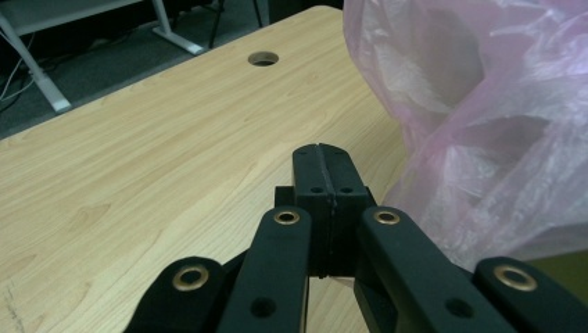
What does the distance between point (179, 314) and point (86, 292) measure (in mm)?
240

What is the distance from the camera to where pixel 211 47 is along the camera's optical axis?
6.097 ft

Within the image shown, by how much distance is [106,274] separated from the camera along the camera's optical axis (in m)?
0.241

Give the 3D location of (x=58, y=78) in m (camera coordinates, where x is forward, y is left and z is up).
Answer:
(1.638, 1.291, 0.486)

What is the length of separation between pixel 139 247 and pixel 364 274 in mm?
235

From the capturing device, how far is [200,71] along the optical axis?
45.4 cm

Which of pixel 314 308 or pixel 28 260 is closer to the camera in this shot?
pixel 314 308

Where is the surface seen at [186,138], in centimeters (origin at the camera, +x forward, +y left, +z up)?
(35.2, 12.6, 3.4)

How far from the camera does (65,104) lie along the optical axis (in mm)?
1424

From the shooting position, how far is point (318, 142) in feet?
1.138

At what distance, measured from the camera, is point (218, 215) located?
279 mm

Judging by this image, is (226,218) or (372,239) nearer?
(372,239)

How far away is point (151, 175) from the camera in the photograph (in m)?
0.312

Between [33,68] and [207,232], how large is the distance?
6.033 ft

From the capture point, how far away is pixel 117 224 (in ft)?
0.893

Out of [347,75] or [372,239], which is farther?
[347,75]

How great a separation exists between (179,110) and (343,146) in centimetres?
21.4

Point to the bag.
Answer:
(487,125)
